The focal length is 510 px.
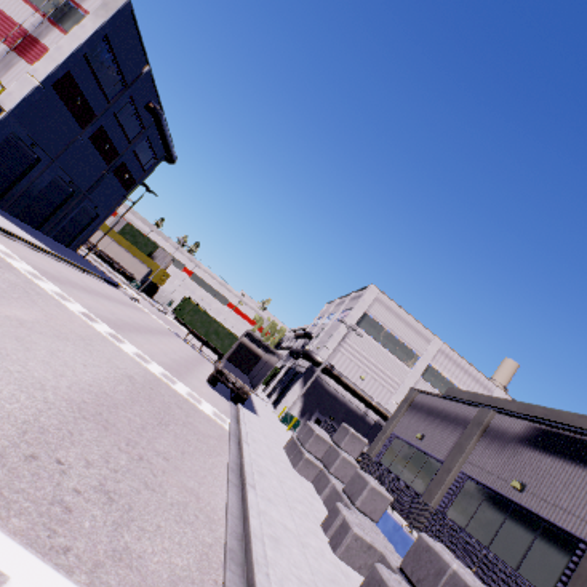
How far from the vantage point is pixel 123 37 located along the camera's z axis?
34597 mm

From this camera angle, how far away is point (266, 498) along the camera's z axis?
13634 millimetres

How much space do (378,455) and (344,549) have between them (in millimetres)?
12692

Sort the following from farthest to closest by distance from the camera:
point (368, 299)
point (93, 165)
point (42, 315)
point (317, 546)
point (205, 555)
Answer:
1. point (368, 299)
2. point (93, 165)
3. point (42, 315)
4. point (317, 546)
5. point (205, 555)

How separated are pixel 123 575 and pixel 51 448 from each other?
2.63 metres

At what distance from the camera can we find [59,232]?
49.2m

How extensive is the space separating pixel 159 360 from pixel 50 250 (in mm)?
14552

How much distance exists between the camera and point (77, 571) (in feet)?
18.9

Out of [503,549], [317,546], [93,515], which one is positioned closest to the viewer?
[93,515]

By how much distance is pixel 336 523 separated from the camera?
14.5 meters

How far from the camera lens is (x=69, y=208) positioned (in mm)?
45974

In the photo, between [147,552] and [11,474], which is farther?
[147,552]

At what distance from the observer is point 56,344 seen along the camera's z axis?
1428 cm

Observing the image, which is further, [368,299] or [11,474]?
[368,299]

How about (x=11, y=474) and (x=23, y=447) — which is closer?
(x=11, y=474)

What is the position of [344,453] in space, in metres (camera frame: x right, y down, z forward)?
(2.25, 6.70, 21.64)

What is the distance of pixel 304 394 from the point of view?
154 feet

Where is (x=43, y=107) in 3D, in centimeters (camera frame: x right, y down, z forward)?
(-1536, -1163, 3313)

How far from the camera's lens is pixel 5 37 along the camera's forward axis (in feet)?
102

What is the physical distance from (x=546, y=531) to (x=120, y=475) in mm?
10506

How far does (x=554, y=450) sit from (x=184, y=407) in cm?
1244

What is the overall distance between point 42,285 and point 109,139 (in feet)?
83.2

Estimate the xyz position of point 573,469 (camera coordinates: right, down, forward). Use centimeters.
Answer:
(746, 466, 1310)
